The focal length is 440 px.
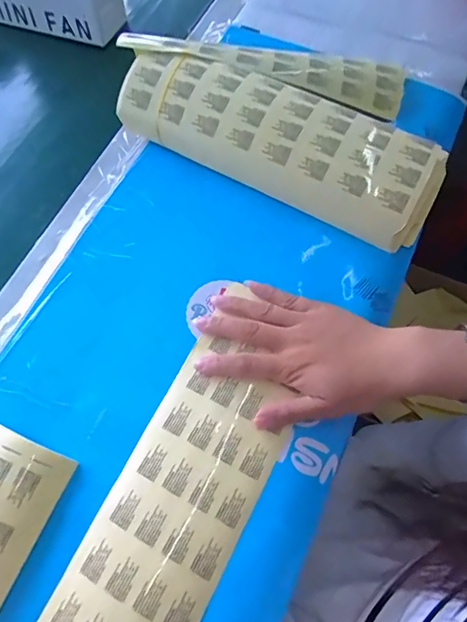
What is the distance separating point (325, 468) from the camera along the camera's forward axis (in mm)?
345

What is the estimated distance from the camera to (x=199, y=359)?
36.6 cm

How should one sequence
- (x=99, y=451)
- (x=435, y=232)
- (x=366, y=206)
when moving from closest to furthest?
(x=99, y=451) → (x=366, y=206) → (x=435, y=232)

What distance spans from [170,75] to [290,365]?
0.30 metres

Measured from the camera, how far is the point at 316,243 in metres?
0.43

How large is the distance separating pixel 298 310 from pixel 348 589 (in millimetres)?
241

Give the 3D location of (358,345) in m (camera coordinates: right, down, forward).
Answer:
(0.096, 0.027, 0.338)

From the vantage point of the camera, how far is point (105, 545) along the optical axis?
316 millimetres

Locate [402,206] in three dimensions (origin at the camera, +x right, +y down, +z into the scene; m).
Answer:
(0.145, -0.090, 0.380)

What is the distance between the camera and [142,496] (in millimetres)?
329

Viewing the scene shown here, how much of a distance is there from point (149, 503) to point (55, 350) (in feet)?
0.51

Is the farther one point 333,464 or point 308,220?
point 308,220

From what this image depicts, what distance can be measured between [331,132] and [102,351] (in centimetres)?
28.3

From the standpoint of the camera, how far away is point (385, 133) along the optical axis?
1.285 feet

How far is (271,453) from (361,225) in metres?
0.22

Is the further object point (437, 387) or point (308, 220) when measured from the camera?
point (308, 220)

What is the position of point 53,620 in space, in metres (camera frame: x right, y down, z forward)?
(-0.123, 0.212, 0.301)

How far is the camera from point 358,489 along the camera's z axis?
460 millimetres

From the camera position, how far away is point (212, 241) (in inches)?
17.28

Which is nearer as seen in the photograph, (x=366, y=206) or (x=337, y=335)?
(x=337, y=335)

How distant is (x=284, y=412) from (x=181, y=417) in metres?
0.08

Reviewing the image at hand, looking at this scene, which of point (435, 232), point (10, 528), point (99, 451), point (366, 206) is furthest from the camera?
point (435, 232)

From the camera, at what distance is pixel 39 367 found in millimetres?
377
